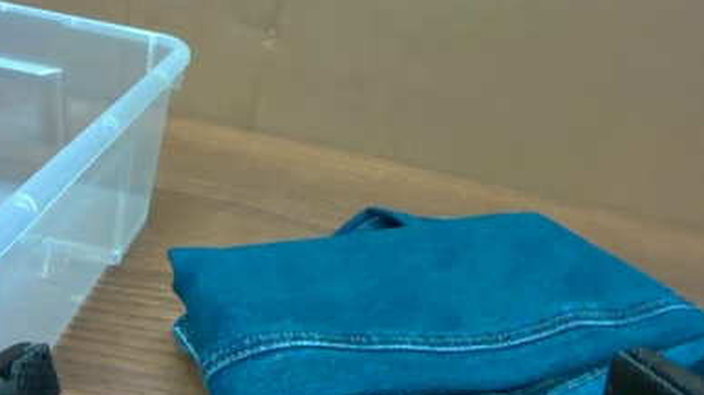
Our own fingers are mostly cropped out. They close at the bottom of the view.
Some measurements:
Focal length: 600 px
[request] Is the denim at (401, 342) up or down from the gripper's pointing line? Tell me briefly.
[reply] The gripper should go down.
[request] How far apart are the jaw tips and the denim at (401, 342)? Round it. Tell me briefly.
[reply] The fingertips are 21cm from the denim at (401, 342).
